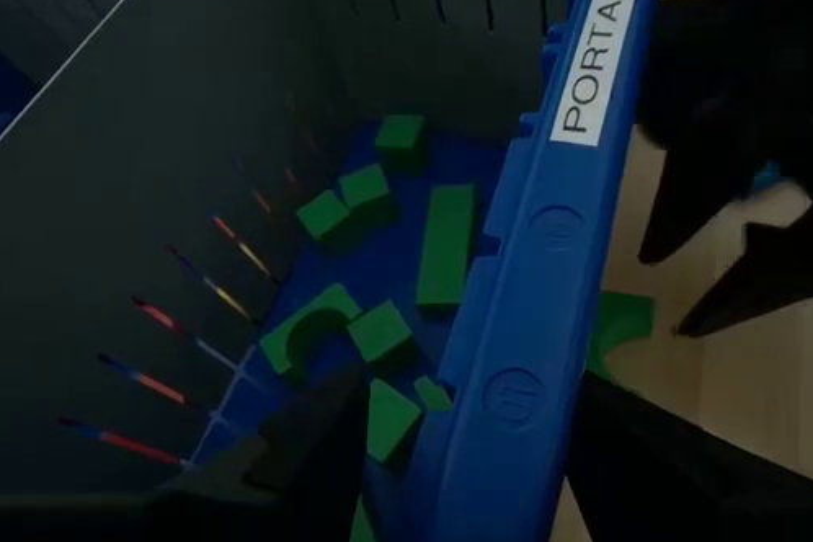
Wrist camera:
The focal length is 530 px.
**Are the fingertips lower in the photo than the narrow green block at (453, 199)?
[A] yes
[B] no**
A

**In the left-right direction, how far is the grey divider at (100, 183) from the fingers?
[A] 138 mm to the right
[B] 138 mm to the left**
B

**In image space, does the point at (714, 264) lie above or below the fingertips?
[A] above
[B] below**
A

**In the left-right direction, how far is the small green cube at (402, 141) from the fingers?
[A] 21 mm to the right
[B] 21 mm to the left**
B

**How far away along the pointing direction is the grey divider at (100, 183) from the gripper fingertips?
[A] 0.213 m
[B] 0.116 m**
B

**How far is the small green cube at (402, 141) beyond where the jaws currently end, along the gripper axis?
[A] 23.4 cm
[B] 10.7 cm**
A

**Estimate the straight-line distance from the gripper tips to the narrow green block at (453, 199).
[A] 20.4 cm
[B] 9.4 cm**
A

